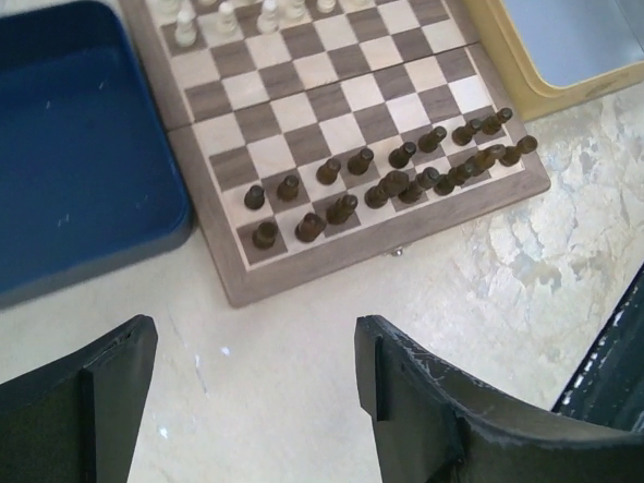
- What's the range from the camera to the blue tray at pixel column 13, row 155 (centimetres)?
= 34.0
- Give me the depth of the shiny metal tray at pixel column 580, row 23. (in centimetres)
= 48.9
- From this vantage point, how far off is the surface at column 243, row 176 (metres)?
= 0.353
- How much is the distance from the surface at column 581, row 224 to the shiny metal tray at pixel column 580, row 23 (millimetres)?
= 210
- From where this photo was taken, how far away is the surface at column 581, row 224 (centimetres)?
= 44.1
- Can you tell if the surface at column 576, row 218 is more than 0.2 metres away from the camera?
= yes
